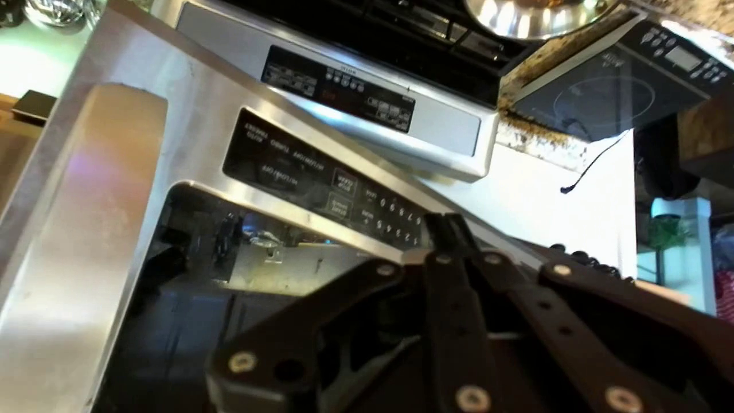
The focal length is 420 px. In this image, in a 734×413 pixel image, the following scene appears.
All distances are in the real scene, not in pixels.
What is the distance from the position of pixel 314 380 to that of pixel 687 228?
14.245 ft

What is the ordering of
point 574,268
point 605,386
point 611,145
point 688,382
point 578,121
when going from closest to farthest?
1. point 605,386
2. point 688,382
3. point 574,268
4. point 578,121
5. point 611,145

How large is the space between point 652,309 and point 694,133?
2681mm

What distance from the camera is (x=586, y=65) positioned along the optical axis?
0.88 meters

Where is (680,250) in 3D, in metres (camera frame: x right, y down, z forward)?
(2.597, 0.359, 3.514)

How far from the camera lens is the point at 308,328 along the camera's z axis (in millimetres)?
95

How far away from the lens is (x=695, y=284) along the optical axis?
3.31 meters

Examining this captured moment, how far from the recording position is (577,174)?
1.25 metres

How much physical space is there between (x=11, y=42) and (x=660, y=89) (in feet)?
4.33

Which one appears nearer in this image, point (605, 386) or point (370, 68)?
point (605, 386)

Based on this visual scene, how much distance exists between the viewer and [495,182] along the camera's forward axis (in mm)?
1136

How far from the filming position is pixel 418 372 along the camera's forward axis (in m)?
0.09

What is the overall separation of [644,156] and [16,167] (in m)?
2.87

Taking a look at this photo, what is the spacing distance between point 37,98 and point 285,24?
495mm

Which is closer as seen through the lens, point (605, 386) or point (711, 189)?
point (605, 386)

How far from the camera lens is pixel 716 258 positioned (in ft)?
11.32

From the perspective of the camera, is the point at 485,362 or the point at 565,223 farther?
the point at 565,223

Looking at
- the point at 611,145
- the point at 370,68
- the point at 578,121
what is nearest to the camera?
the point at 370,68

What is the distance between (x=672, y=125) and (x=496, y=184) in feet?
6.08

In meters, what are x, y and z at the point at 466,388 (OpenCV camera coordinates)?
(0.016, 0.031, 0.071)

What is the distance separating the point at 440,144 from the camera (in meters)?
0.93

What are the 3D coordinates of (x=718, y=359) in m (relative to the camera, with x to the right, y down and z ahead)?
(0.074, 0.032, 0.089)

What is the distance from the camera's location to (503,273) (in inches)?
4.72
